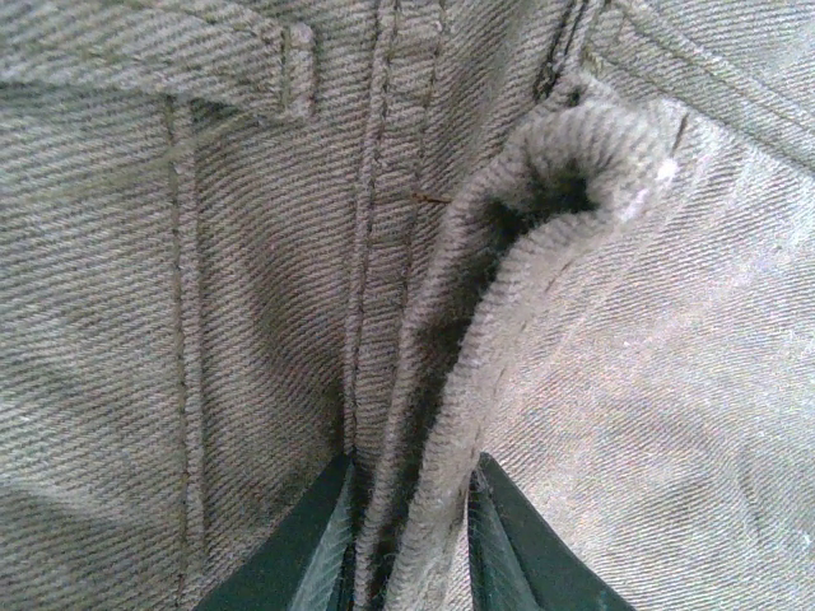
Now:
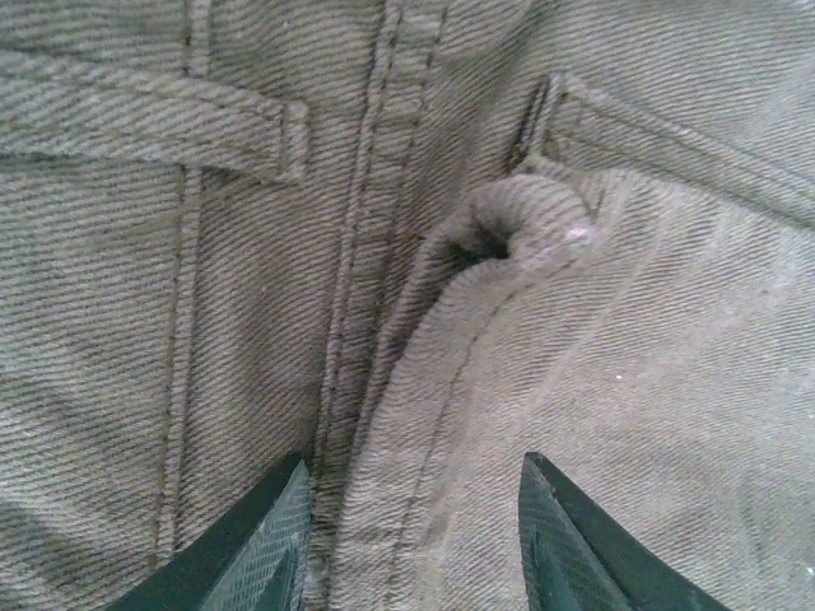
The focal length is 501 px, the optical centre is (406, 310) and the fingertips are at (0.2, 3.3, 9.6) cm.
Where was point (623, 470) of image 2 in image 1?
[623, 441]
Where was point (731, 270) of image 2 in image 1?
[748, 223]
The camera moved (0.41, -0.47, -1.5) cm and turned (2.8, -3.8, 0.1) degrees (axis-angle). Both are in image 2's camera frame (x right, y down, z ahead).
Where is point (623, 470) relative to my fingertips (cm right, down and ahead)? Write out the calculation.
Same point in image 1: (623, 441)
Lens distortion: small
With the camera's turn undone = (623, 441) rotated by (-2.8, 3.8, -0.1) degrees = (667, 472)
Shift in x = 667 - 623 = 44 px
Pixels from centre = 667 - 406 = 261 px
Depth = (focal length · move right - pixels from centre · move ahead) / shift = (501 · 0.41 - 261 · (-1.5)) / 44 = (205.41 - (-391.5)) / 44 = 596.91 / 44 = 13.6 cm
Right of the camera = (x - centre x) · depth / focal length = (623 - 406) · 13.6 / 501 = 5.9 cm
Down from the camera = (y - centre y) · depth / focal length = (470 - 310) · 13.6 / 501 = 4.3 cm
From the fingertips = (right, down, depth) - fingertips = (5.9, 4.3, 13.6) - (0.2, 3.3, 9.6) = (5.7, 1.0, 4.0) cm
Between the fingers? no
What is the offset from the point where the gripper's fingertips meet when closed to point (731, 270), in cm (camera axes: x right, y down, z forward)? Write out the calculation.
Same point in image 1: (748, 223)
Lens distortion: small
With the camera's turn undone = (748, 223) rotated by (-2.8, 3.8, -0.1) degrees = (796, 244)
Shift in x = 796 - 731 = 65 px
Pixels from centre = 796 - 406 = 390 px
Depth = (focal length · move right - pixels from centre · move ahead) / shift = (501 · 0.41 - 390 · (-1.5)) / 65 = (205.41 - (-585)) / 65 = 790.41 / 65 = 12.2 cm
Right of the camera = (x - centre x) · depth / focal length = (731 - 406) · 12.2 / 501 = 7.9 cm
Down from the camera = (y - centre y) · depth / focal length = (270 - 310) · 12.2 / 501 = -1.0 cm
From the fingertips = (right, down, depth) - fingertips = (7.9, -1.0, 12.2) - (0.2, 3.3, 9.6) = (7.7, -4.3, 2.6) cm
Between the fingers? no
